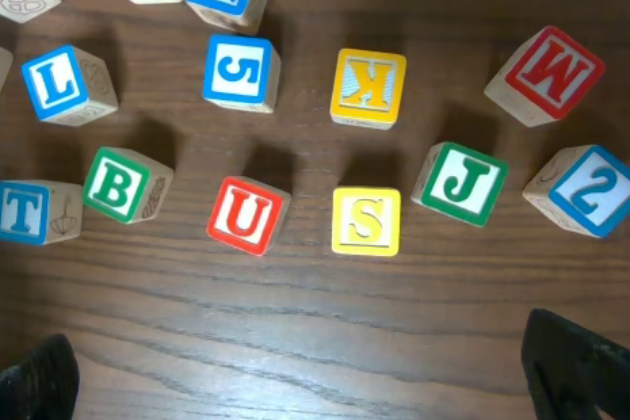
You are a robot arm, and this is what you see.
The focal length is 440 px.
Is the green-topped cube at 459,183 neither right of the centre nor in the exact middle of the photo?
no

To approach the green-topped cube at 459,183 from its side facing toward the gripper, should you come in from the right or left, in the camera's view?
left

